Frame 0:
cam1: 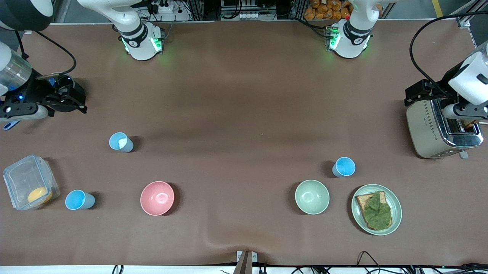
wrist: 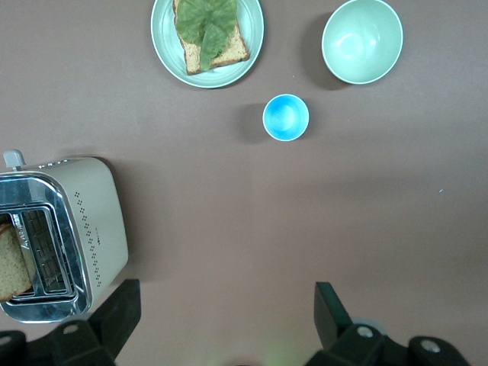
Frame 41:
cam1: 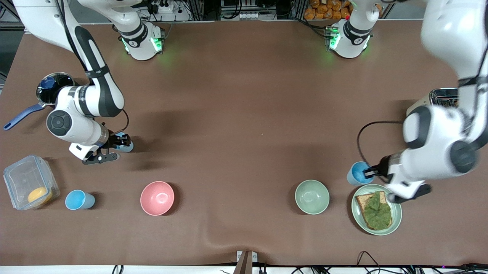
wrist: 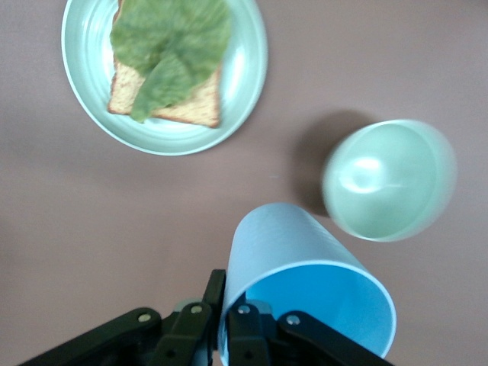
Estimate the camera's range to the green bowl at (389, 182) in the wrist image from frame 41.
35.4 cm
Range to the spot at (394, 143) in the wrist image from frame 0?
58.2 cm
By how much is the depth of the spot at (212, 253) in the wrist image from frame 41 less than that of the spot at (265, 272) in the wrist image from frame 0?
26.6 cm
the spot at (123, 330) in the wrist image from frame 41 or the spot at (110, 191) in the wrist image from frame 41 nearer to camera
The spot at (123, 330) in the wrist image from frame 41
